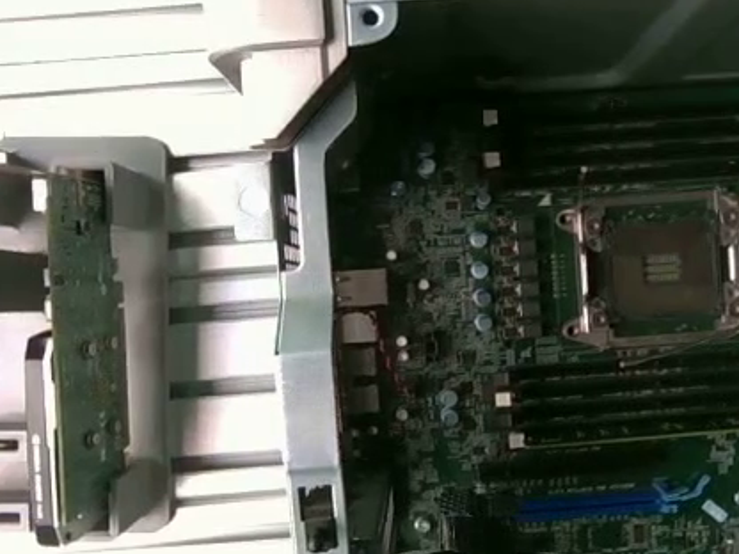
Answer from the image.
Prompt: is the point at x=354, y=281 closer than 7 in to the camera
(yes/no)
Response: no

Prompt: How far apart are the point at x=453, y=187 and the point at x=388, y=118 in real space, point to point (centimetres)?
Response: Around 4.8 cm.

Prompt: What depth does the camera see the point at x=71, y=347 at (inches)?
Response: Approximately 12.2 in.

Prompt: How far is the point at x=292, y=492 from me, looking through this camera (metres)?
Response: It's roughly 0.205 m from the lens.

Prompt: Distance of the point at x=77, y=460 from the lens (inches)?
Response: Depth: 12.4 in.

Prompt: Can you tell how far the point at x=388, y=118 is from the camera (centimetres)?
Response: Approximately 35.4 cm.

